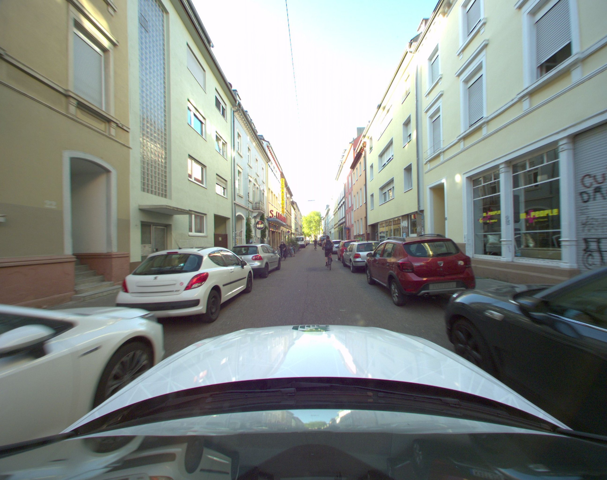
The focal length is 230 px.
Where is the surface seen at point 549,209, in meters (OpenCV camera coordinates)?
(6.13, -0.73, 5.75)

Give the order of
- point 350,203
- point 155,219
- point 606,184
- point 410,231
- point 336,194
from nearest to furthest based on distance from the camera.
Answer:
point 606,184
point 155,219
point 410,231
point 350,203
point 336,194

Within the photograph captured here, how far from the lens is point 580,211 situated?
200 inches

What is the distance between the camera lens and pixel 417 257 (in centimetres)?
498

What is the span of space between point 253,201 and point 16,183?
1994 centimetres

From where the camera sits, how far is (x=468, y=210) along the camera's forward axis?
8.61 meters

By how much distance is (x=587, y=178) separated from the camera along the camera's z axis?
494 centimetres

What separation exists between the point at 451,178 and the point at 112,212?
12.3 m

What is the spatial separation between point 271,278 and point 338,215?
4293cm

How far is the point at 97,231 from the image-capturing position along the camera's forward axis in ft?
22.8

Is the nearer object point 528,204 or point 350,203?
point 528,204

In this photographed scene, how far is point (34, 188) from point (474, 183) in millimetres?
12937

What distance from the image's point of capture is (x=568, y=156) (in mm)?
5276

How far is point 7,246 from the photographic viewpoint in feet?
14.9

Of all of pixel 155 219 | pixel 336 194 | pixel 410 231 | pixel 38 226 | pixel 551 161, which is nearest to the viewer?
pixel 38 226

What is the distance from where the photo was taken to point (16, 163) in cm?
466

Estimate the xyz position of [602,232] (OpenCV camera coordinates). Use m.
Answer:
(6.13, -0.12, 4.72)

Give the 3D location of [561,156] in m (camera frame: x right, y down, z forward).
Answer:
(5.96, -1.90, 5.34)

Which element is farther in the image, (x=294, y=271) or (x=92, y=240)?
(x=294, y=271)

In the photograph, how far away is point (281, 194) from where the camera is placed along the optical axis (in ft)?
147

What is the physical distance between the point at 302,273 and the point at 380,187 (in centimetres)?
1166

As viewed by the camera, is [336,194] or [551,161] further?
[336,194]

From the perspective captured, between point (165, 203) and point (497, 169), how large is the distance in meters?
12.2
